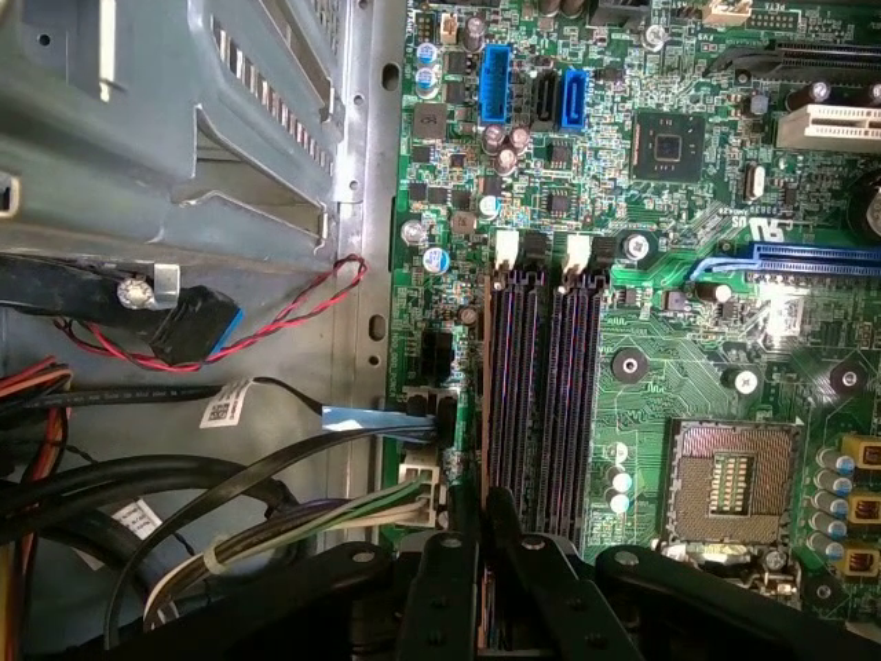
Is the claim 'the bare processor socket seen at (730,475) is nearer the camera than the metal drive cage seen at (208,124)' false?
Answer: Yes
In pixel coordinates with the origin at the top-left and y increasing downward, which has the smaller y value: the bare processor socket seen at (730,475) or the metal drive cage seen at (208,124)?
Answer: The metal drive cage
Dragging both straight at the camera, does the bare processor socket seen at (730,475) reach it after the metal drive cage seen at (208,124)?
Answer: Yes
Suppose each object is pasted where the other one was. Is the bare processor socket seen at (730,475) now to the left or right of the metal drive cage seen at (208,124)?
Answer: Left
To slide the bare processor socket seen at (730,475) away from the metal drive cage seen at (208,124), which way should I push it, left or right, from the camera's view?
Answer: Right
